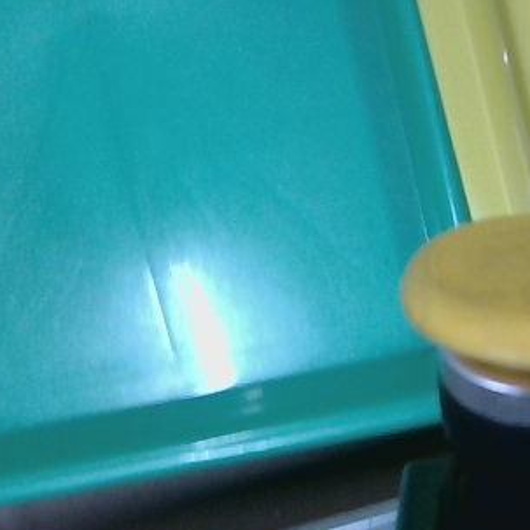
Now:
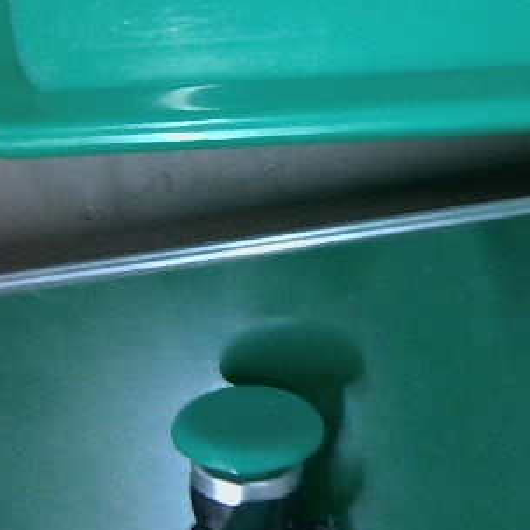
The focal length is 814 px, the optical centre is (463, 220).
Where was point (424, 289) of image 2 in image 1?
out of view
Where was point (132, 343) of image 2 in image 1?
out of view
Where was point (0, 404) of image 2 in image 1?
out of view
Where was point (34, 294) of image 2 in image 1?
out of view
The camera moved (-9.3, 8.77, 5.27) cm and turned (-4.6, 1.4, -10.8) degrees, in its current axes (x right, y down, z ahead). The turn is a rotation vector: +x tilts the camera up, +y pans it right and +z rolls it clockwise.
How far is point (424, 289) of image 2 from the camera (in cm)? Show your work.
In image 1: out of view, so can't triangulate
Depth ≈ 20.4 cm
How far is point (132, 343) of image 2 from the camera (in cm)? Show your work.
In image 1: out of view, so can't triangulate
Depth ≈ 20.8 cm
